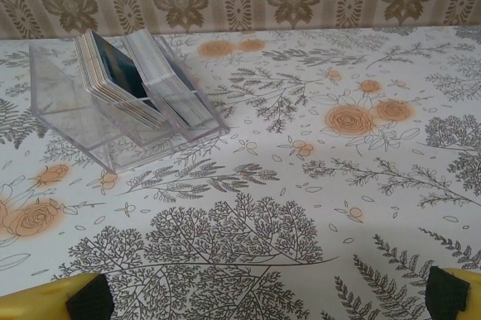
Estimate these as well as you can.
Q: gripper axis vs the credit cards seen at 122,77: inside 4.8 cm? Return a boolean.
A: False
Q: Would moving the gripper 40 cm in its pointing direction leave it still before the credit cards seen at 122,77? Return a boolean.
A: False
